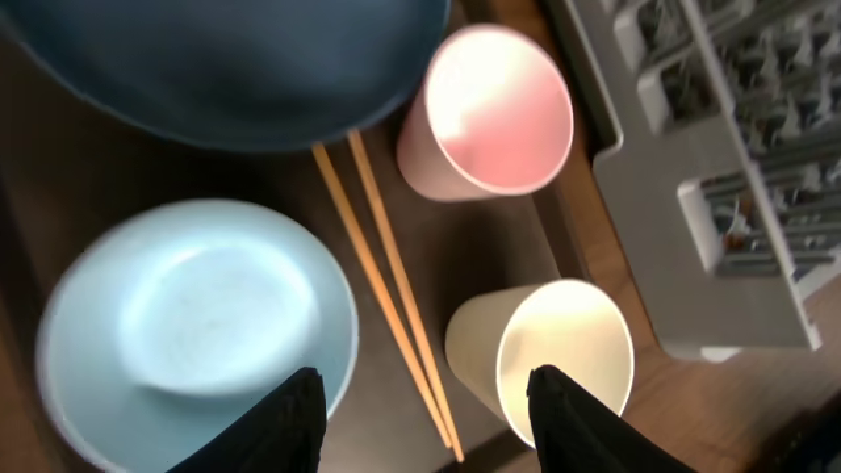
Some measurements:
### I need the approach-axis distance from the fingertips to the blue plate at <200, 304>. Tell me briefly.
Roughly 0.108 metres ahead of the tips.

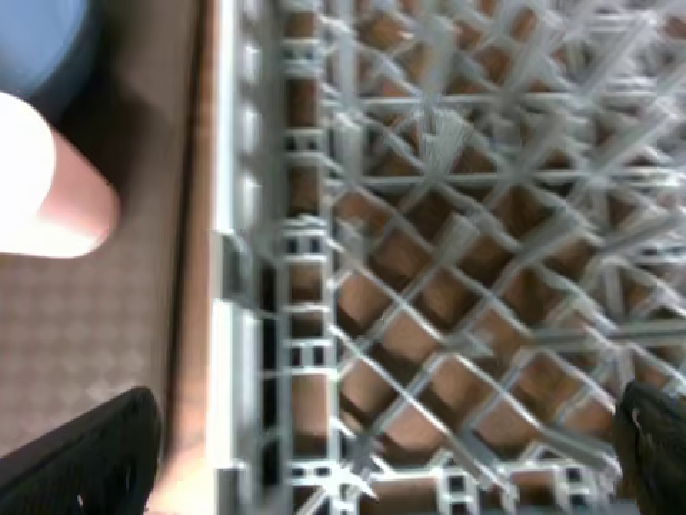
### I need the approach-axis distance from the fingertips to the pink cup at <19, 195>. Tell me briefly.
Roughly 0.134 metres ahead of the tips.

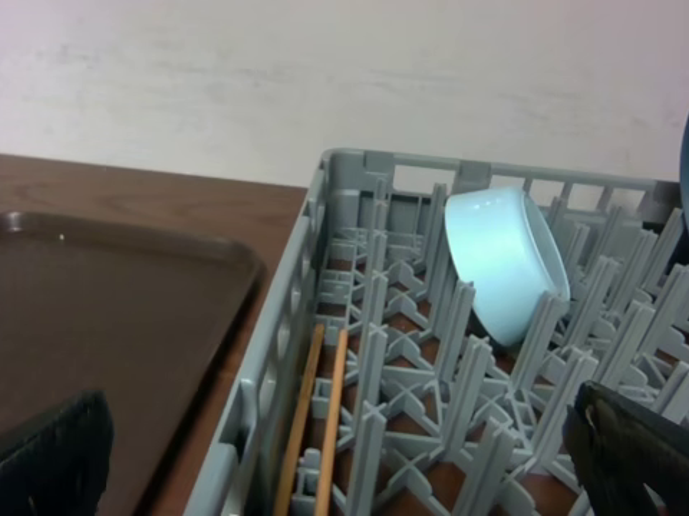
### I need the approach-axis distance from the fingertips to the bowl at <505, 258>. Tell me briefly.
Roughly 0.207 metres ahead of the tips.

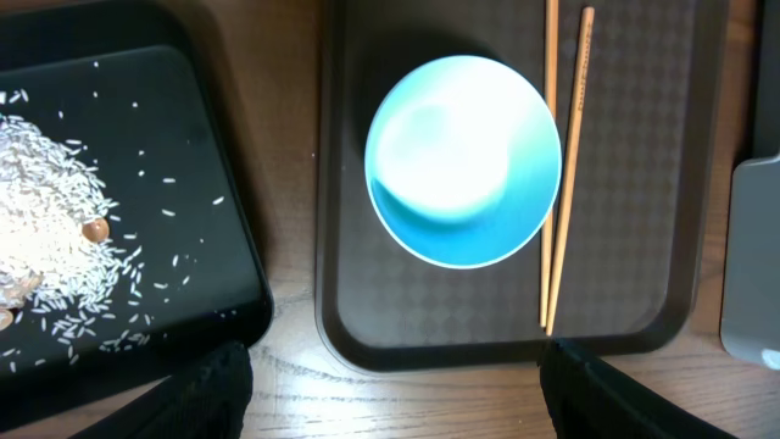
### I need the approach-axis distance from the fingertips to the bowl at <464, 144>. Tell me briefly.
Roughly 0.194 metres ahead of the tips.

